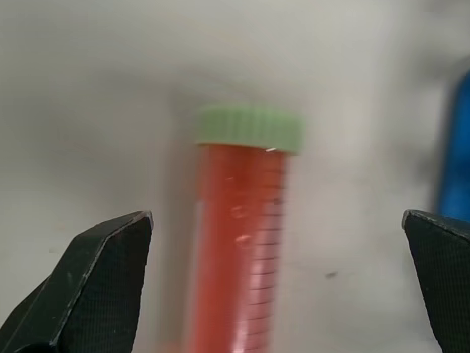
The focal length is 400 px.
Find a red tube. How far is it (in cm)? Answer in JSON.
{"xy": [243, 289], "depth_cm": 13.4}
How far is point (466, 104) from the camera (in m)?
0.154
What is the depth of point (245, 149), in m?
0.130
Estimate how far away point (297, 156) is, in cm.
15.1
